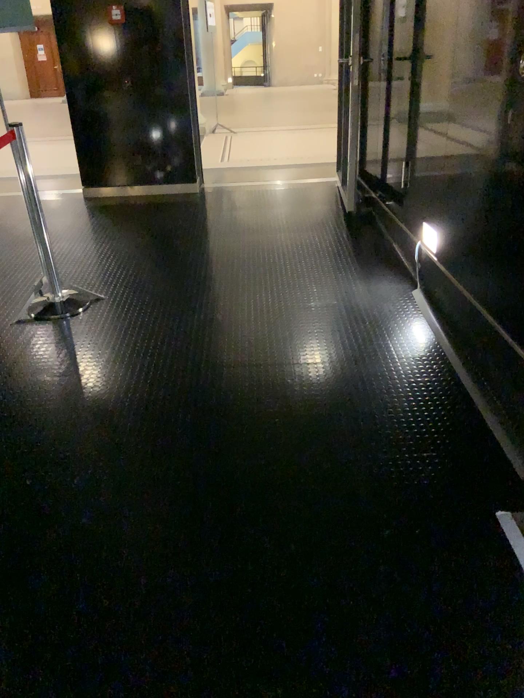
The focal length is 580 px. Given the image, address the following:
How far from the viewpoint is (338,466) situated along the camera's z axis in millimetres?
2117

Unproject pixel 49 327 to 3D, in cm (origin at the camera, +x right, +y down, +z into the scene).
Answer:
(-115, -8, 315)

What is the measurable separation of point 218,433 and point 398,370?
35.4 inches

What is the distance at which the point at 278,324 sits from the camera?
307cm

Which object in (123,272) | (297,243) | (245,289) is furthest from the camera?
(297,243)

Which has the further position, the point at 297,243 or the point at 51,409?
the point at 297,243

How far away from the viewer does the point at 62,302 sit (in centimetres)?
334

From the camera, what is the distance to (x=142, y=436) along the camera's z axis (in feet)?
7.59

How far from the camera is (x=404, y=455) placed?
2.16 metres

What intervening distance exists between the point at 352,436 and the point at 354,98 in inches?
109

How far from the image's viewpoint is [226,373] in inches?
106

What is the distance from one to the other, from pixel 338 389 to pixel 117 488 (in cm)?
102

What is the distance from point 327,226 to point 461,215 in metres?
1.50

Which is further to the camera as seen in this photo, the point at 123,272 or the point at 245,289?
the point at 123,272

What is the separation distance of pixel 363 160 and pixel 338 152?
10.0 inches

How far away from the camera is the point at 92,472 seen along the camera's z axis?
2.15 meters

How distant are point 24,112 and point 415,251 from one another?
2284 millimetres

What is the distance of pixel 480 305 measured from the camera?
264cm

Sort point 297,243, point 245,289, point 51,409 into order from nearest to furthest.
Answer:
point 51,409 < point 245,289 < point 297,243

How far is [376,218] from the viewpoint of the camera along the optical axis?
4133 millimetres

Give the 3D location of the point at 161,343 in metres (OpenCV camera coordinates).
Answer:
(-0.51, 0.01, 2.97)

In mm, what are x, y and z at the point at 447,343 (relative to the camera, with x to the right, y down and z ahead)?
(902, 10, 2805)
